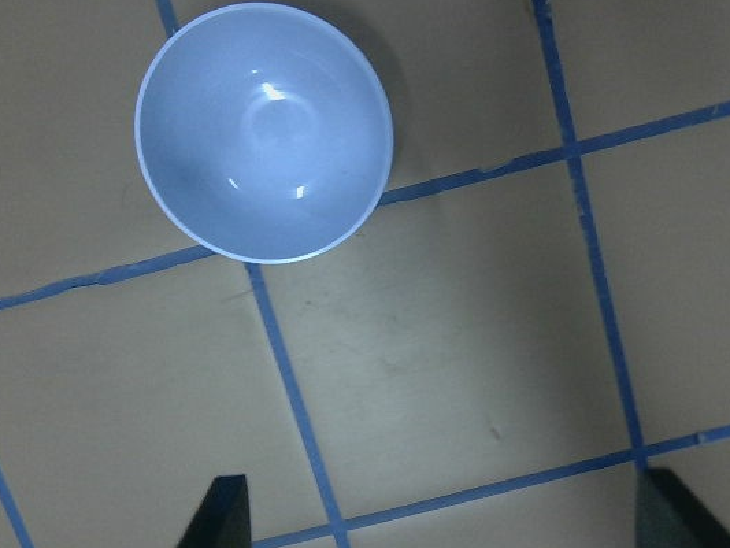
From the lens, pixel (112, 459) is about 49.7 cm away.
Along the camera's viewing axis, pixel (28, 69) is 43.4 cm out.
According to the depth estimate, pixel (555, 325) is 46.6 cm from the camera.
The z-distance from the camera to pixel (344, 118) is 42.5 cm.
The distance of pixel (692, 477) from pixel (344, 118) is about 38.2 cm.
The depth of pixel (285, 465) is 49.6 cm.
